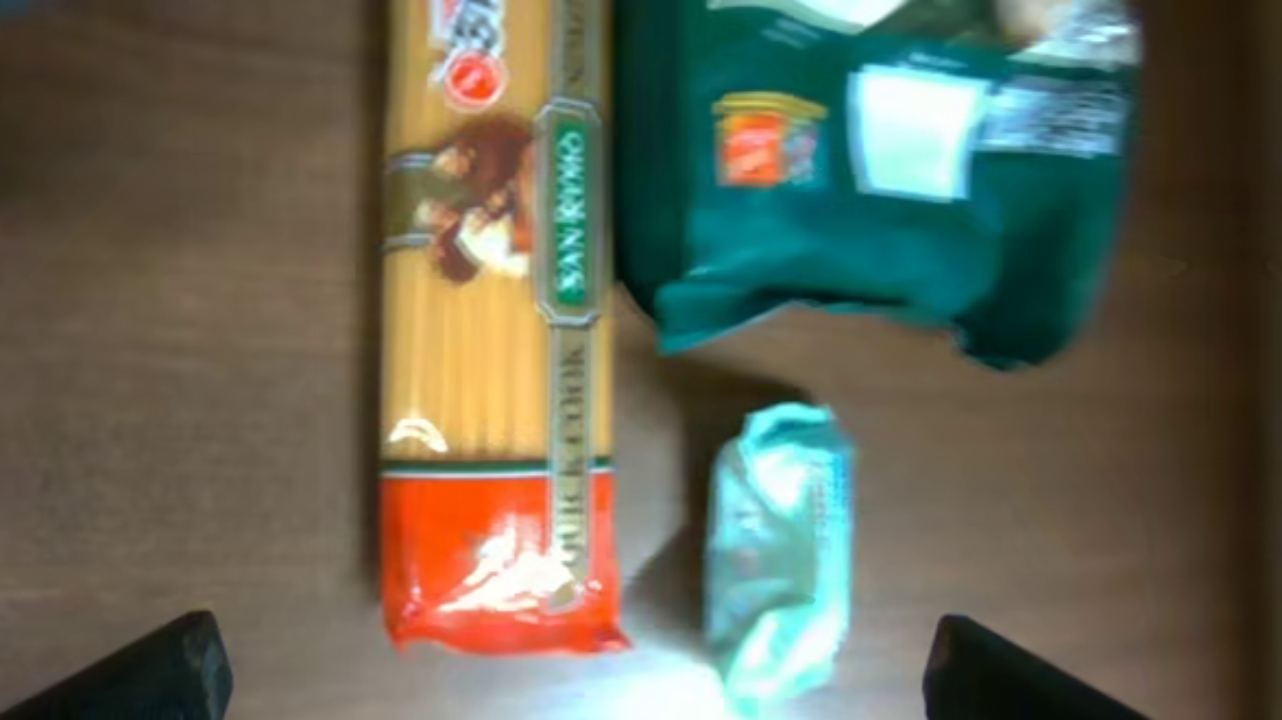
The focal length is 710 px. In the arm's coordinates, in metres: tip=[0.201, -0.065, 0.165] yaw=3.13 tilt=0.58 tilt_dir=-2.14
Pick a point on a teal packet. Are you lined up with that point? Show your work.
Teal packet: at (873, 142)
Where the gripper would land: (433, 519)
Gap right in the image ~ 0.152 m
Gap up in the image ~ 0.135 m
Image right, in the arm's axes = (cos(yaw), sin(yaw)) = (cos(3.13), sin(3.13)) = (-1.000, 0.012)
Image up, in the arm's axes = (-sin(yaw), cos(yaw)) = (-0.012, -1.000)
Move = gap right * image right + gap up * image up = 0.152 * (-1.000, 0.012) + 0.135 * (-0.012, -1.000) = (-0.154, -0.133) m
New position = tip + move = (0.201, -0.065) + (-0.154, -0.133) = (0.047, -0.198) m
Distance to move = sqrt((-0.154)**2 + (-0.133)**2) = 0.203 m
Lined up (within 0.02 m)? 0.203 >= 0.02, so no
